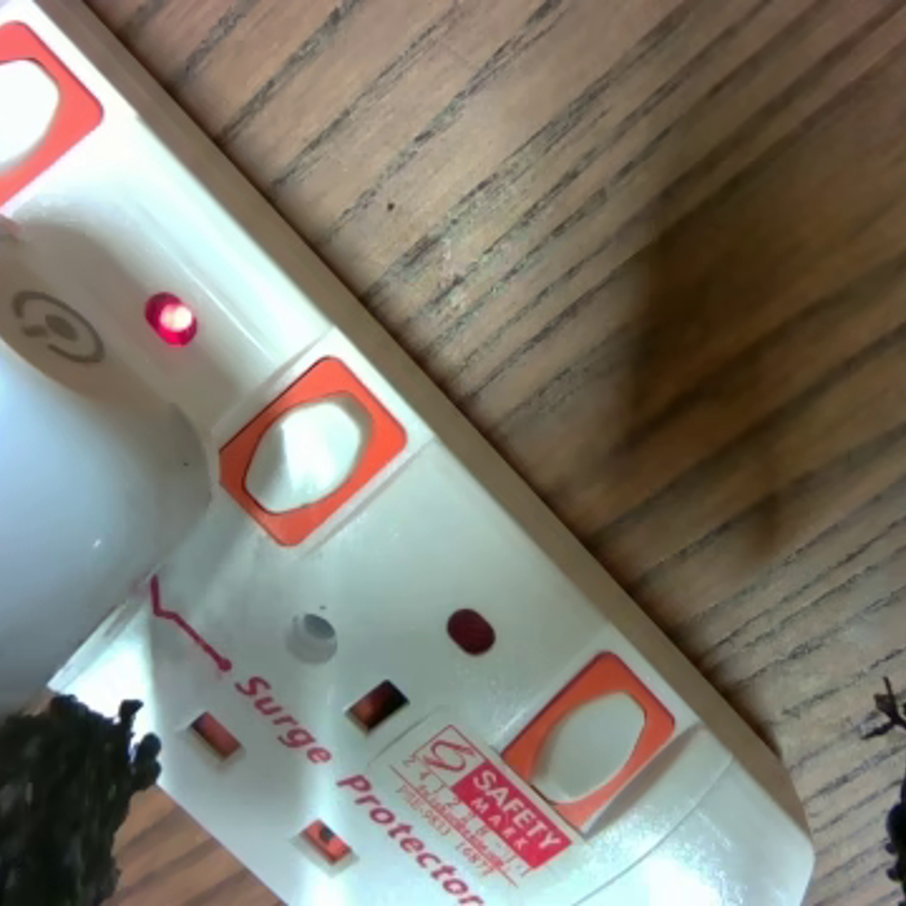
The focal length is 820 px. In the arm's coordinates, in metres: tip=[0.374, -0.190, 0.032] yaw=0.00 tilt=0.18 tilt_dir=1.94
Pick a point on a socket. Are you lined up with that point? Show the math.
Socket: at (353, 680)
Going straight down, the gripper lands at: (527, 680)
Gap right in the image ~ -0.023 m
Gap up in the image ~ 0.000 m
Image right, in the arm's axes = (cos(yaw), sin(yaw)) = (cos(0.00), sin(0.00)) = (1.000, 0.000)
Image up, in the arm's axes = (-sin(yaw), cos(yaw)) = (0.000, 1.000)
Move = gap right * image right + gap up * image up = -0.023 * (1.000, 0.000) + 0.000 * (0.000, 1.000) = (-0.023, 0.000) m
New position = tip + move = (0.374, -0.190) + (-0.023, 0.000) = (0.351, -0.190) m
Distance to move = sqrt((-0.023)**2 + 0.000**2) = 0.023 m
Lined up (within 0.02 m)? 0.023 >= 0.02, so no
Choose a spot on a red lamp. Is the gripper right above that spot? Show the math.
Red lamp: at (174, 320)
Going straight down, the gripper lands at: (527, 680)
Gap right in the image ~ -0.044 m
Gap up in the image ~ 0.047 m
Image right, in the arm's axes = (cos(yaw), sin(yaw)) = (cos(0.00), sin(0.00)) = (1.000, 0.000)
Image up, in the arm's axes = (-sin(yaw), cos(yaw)) = (0.000, 1.000)
Move = gap right * image right + gap up * image up = -0.044 * (1.000, 0.000) + 0.047 * (0.000, 1.000) = (-0.044, 0.047) m
New position = tip + move = (0.374, -0.190) + (-0.044, 0.047) = (0.330, -0.143) m
Distance to move = sqrt((-0.044)**2 + 0.047**2) = 0.064 m
Lined up (within 0.02 m)? 0.064 >= 0.02, so no
